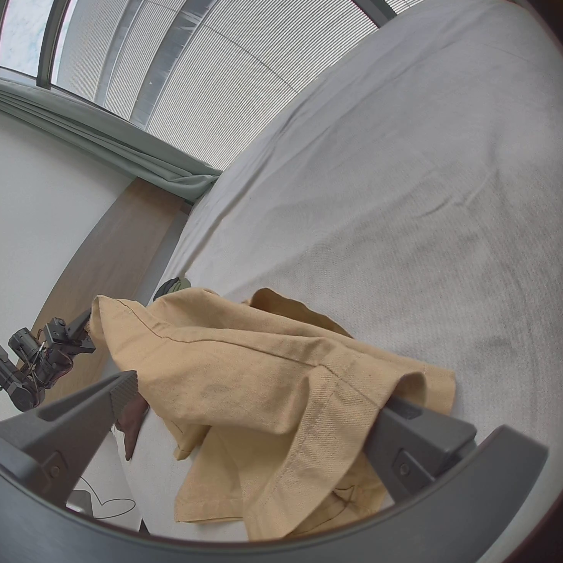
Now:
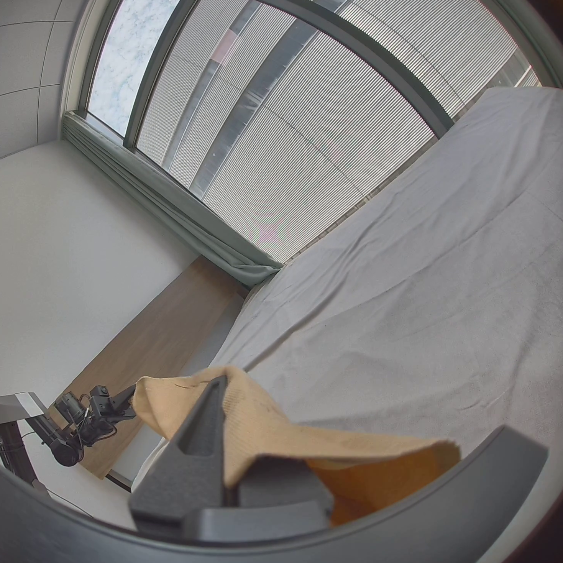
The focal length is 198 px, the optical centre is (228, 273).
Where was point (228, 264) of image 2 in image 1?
[165, 180]
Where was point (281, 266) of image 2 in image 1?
[220, 173]
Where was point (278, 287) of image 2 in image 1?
[216, 190]
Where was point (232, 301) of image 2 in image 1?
[175, 219]
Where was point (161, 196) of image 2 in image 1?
[83, 124]
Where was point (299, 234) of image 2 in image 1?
[236, 136]
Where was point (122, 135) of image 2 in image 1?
[34, 76]
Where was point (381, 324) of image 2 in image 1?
[304, 171]
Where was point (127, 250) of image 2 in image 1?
[56, 190]
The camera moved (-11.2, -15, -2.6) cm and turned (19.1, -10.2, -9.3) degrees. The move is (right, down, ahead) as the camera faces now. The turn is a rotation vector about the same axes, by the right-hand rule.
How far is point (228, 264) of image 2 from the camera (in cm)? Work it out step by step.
Match in image 1: (165, 180)
Lens distortion: too large to triangulate
Depth ~ 138.3 cm
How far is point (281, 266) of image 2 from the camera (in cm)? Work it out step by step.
Match in image 1: (220, 173)
Lens distortion: too large to triangulate
Depth ~ 134.0 cm
